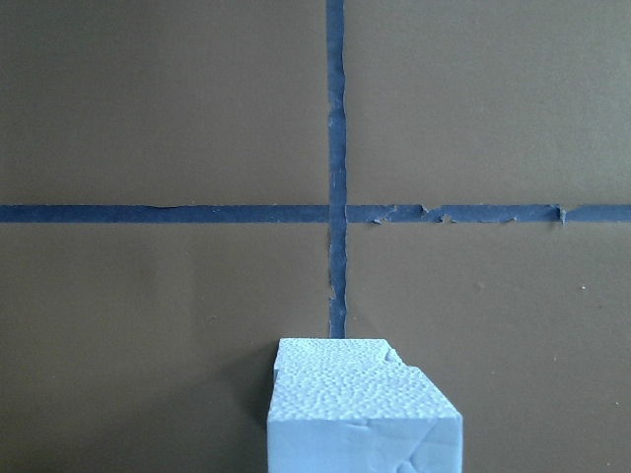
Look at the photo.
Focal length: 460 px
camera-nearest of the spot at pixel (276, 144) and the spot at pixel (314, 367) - The spot at pixel (314, 367)
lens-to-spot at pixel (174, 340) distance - 25 cm
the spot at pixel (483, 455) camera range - 26 cm
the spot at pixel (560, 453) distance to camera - 26 cm
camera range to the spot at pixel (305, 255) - 26 cm
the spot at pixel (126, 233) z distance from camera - 25 cm
